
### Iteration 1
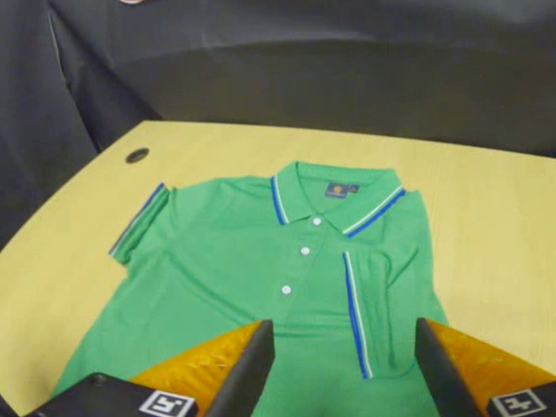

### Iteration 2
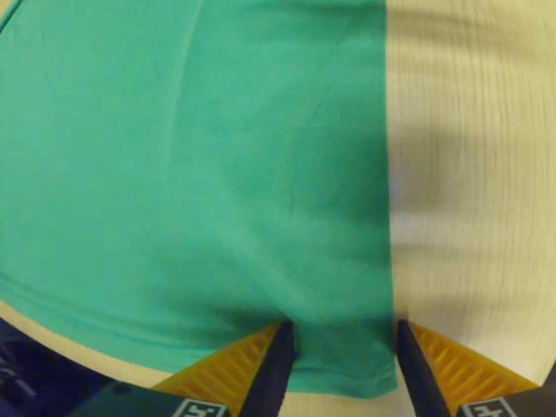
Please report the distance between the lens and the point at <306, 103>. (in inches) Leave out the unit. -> 5.0
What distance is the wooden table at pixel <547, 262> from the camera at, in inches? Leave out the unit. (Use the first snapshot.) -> 9.7
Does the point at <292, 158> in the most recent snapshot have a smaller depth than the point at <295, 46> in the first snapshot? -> Yes
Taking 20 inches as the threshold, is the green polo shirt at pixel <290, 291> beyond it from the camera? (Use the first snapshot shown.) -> No
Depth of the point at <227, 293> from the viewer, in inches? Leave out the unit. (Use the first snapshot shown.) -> 12.0
